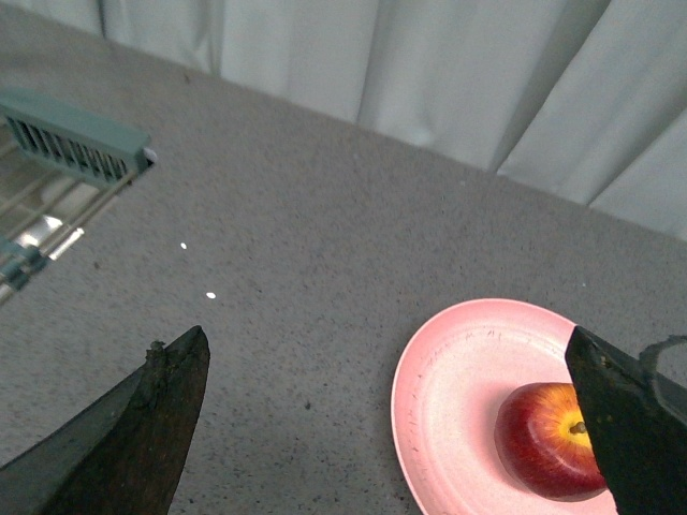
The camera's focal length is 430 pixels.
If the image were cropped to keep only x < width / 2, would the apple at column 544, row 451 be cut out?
yes
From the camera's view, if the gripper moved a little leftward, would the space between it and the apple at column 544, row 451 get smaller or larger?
larger
